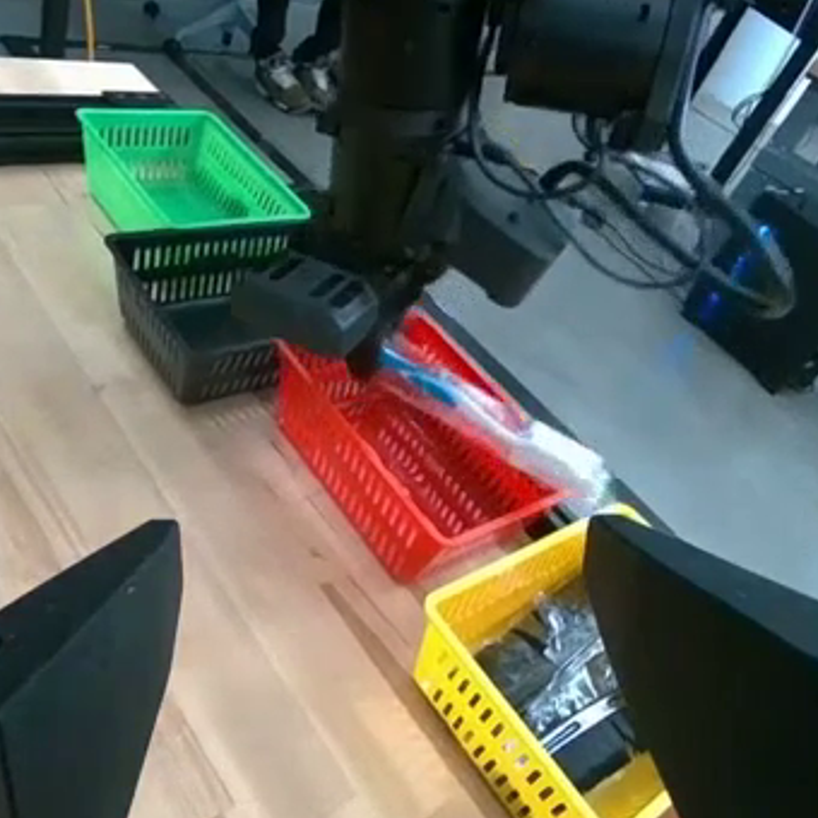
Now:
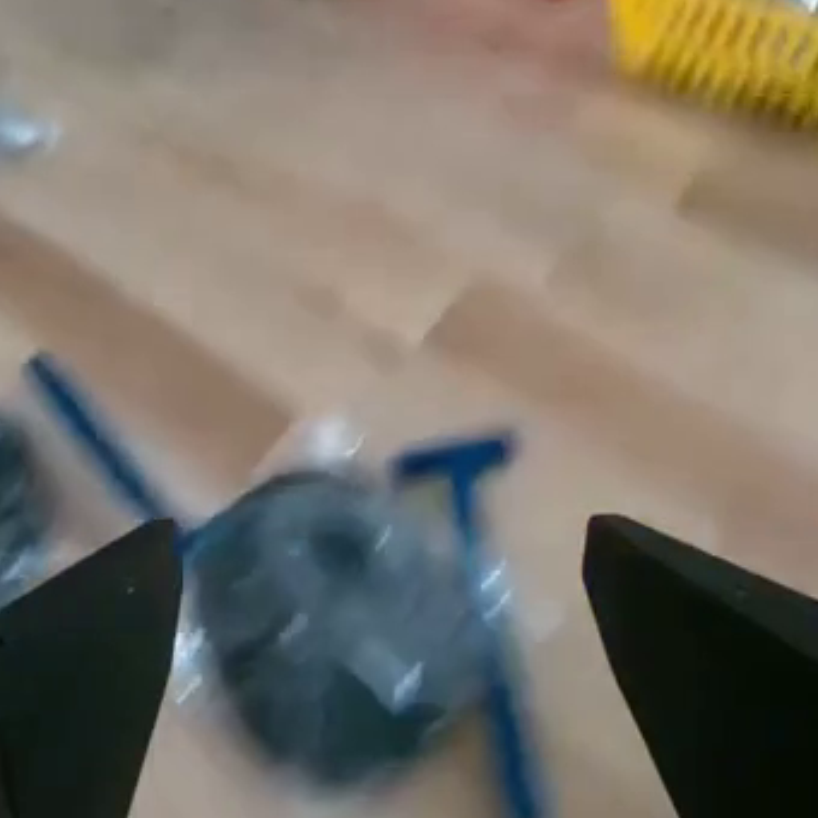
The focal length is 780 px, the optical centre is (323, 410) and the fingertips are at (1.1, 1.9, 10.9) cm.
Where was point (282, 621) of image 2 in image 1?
out of view
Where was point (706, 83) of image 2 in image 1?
[464, 739]
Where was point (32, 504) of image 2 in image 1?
out of view
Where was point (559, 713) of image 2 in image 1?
out of view
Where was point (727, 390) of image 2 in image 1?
out of view
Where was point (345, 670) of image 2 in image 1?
out of view
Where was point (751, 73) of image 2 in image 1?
[496, 756]
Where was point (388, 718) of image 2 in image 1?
out of view
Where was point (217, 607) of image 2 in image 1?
out of view
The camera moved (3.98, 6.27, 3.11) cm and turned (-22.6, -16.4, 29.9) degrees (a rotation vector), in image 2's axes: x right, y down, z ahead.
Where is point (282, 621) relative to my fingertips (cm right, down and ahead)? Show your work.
Same point in image 1: out of view, so can't triangulate
Depth by eye: about 23.4 cm
Right of the camera = (x - centre x) * depth / focal length = (282 - 323) * 23.4 / 780 = -1.2 cm
Down from the camera = (y - centre y) * depth / focal length = (621 - 410) * 23.4 / 780 = 6.3 cm
From the fingertips = (right, down, depth) - fingertips = (-1.2, 6.3, 23.4) - (1.1, 1.9, 10.9) = (-2.3, 4.4, 12.5) cm
Between the fingers? no
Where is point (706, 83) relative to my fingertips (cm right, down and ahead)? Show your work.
Same point in image 1: (464, 739)
Lens distortion: small
Without the rotation = (464, 739) rotated by (22.6, 16.4, -29.9) degrees = (768, 265)
Parallax in y = 265 - 83 = 182 px
Pixels from centre = 265 - 410 = -145 px
Depth = (focal length * move down - pixels from centre * move ahead) / parallax = (780 * 6.27 - (-145) * 3.11) / 182 = (4890.6 - (-450.95)) / 182 = 5341.55 / 182 = 29.3 cm
Right of the camera: about 14.5 cm
Down from the camera: about -12.5 cm
From the fingertips = (right, down, depth) - fingertips = (14.5, -12.5, 29.3) - (1.1, 1.9, 10.9) = (13.4, -14.4, 18.4) cm
Between the fingers? no
